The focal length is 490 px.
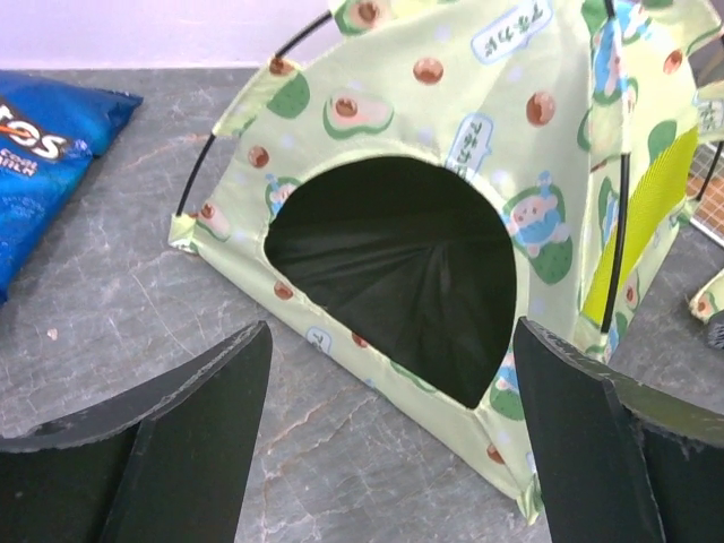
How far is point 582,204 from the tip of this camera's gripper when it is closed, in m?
0.158

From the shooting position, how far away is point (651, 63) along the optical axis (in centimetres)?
27.6

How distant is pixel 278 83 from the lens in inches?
12.06

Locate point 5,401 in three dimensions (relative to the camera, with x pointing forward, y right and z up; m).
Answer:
(0.362, -0.251, -0.092)

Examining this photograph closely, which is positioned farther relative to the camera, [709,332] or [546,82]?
[546,82]

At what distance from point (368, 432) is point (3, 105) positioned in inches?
16.62

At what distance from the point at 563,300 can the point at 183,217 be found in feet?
1.045

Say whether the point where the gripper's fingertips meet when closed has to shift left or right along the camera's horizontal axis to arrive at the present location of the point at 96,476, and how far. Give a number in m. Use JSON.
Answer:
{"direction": "left", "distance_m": 0.044}

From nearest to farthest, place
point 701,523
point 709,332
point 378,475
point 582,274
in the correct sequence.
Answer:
point 701,523, point 709,332, point 582,274, point 378,475

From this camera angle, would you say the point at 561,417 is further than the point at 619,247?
No

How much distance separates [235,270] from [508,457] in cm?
25.2

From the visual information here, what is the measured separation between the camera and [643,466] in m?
0.070

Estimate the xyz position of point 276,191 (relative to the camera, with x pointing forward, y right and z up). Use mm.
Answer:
(355, -60, 57)

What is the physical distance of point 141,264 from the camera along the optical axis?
0.431 meters

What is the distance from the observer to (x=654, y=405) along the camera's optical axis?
8.1cm

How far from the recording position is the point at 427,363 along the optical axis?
397 mm

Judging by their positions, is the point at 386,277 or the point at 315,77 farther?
the point at 386,277

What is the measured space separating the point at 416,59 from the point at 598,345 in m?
0.190

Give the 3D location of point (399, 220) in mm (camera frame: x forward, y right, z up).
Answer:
(432, 34, 46)

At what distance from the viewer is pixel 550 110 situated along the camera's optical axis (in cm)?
26.2

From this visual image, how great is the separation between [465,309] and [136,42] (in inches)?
18.19

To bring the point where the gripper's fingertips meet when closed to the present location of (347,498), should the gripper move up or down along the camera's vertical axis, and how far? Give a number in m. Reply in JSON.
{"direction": "down", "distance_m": 0.140}

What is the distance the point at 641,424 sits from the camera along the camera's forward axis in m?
0.072

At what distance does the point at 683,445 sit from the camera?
60 millimetres

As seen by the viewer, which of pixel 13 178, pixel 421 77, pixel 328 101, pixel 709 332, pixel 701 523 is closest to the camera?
pixel 701 523

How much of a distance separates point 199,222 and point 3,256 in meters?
0.141

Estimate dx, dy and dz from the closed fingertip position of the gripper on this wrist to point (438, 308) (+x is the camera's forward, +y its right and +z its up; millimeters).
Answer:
(272, 57, -13)
